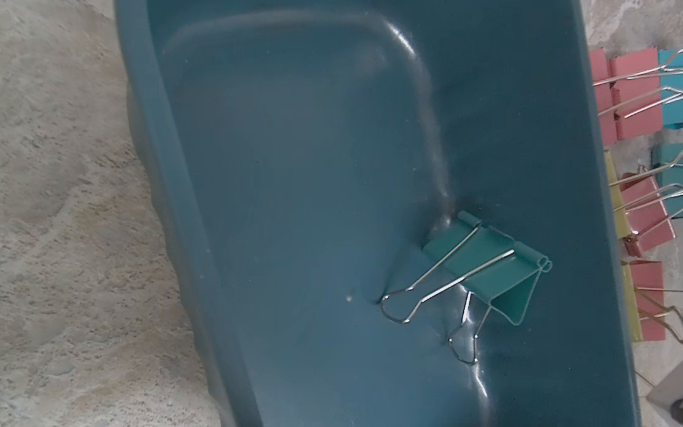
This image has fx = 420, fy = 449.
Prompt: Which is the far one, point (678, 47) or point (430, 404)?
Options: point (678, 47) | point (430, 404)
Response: point (678, 47)

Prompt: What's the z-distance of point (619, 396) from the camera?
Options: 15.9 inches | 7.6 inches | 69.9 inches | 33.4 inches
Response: 7.6 inches

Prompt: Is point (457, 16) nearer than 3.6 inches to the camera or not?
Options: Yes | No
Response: No

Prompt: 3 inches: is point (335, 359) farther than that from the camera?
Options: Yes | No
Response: Yes

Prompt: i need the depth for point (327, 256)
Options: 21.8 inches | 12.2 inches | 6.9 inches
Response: 6.9 inches

